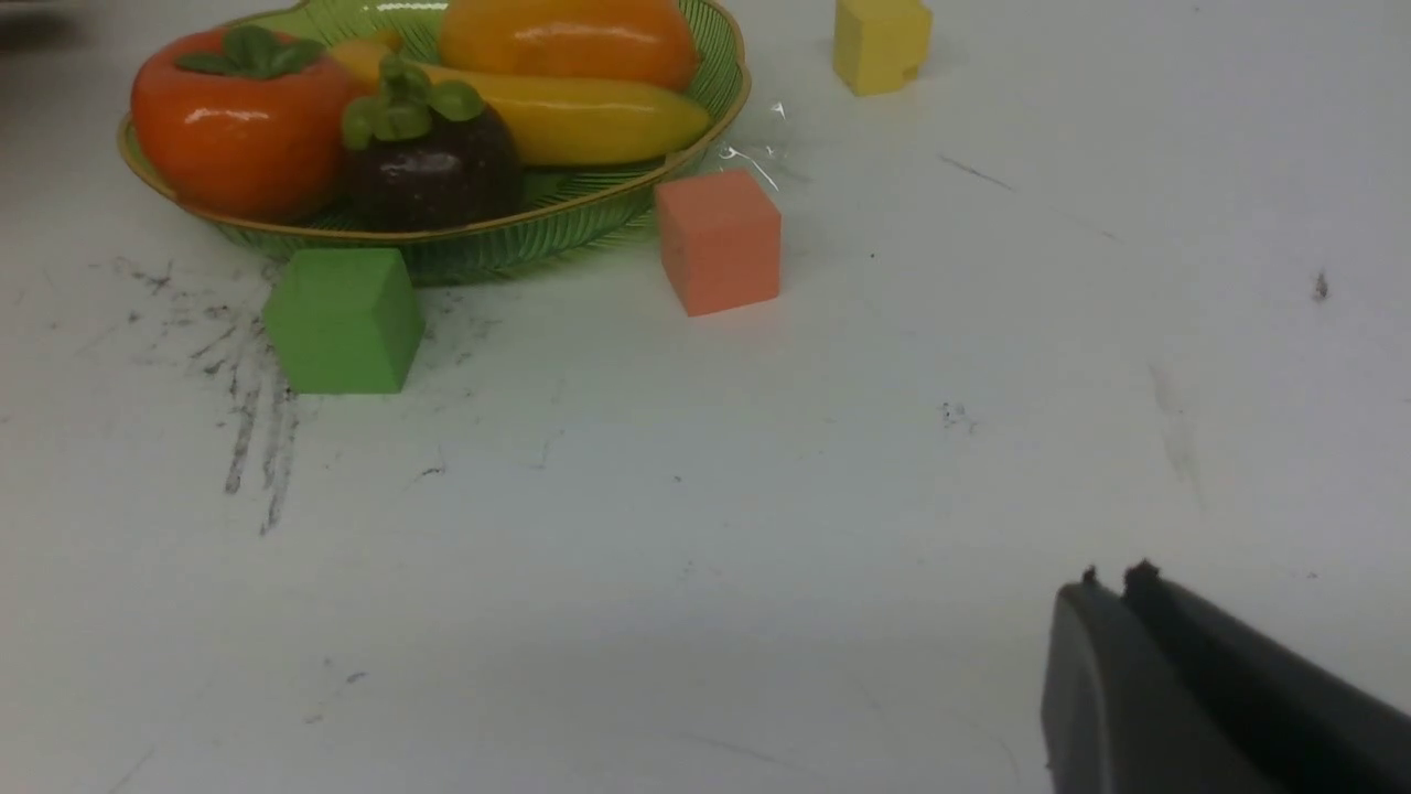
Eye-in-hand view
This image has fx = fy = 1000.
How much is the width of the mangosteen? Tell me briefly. Roughly 2.2 inches.
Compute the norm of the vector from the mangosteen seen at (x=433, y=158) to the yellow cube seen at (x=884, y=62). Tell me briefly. 9.1 inches or so.
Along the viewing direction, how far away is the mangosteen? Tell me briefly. Approximately 13.6 inches.
